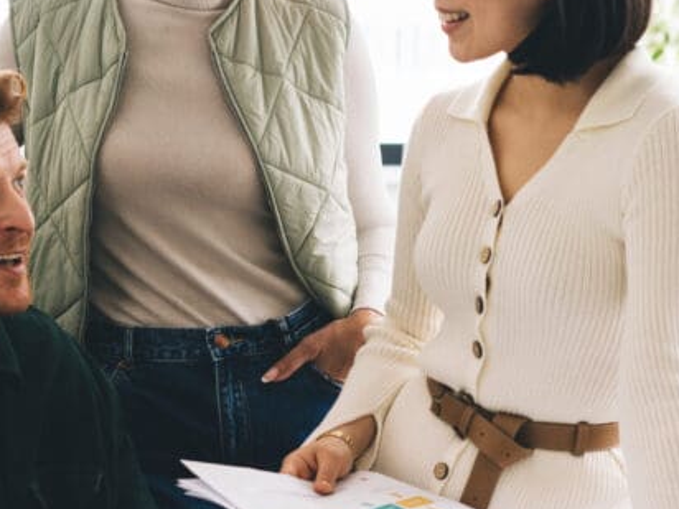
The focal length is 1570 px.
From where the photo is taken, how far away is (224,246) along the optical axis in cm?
191

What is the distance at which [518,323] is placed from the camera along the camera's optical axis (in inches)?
61.2

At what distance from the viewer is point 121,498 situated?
5.53ft

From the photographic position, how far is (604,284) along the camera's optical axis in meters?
1.50

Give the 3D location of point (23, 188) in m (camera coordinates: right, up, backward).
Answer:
(-0.39, 0.08, -1.92)

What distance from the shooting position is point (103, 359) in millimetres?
1891

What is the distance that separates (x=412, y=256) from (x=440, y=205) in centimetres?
9

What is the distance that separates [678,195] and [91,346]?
79 cm

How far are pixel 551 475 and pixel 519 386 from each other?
0.09m

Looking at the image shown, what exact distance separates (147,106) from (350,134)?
287 millimetres

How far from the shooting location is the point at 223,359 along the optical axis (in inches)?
73.4

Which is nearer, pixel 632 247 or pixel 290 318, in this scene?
pixel 632 247

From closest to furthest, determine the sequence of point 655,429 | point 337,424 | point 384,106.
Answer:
point 655,429
point 337,424
point 384,106

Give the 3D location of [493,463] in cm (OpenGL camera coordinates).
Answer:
(15, -21, -155)

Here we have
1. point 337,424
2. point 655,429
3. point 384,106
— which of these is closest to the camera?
point 655,429

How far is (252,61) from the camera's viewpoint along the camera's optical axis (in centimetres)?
194

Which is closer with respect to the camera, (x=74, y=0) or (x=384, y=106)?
(x=74, y=0)

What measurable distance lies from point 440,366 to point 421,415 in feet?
0.19

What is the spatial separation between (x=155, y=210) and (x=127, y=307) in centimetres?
12

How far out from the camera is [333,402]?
193 centimetres

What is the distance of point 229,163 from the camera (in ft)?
6.25

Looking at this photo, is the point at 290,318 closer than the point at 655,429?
No

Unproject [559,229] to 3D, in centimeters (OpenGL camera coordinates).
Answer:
(21, 2, -152)
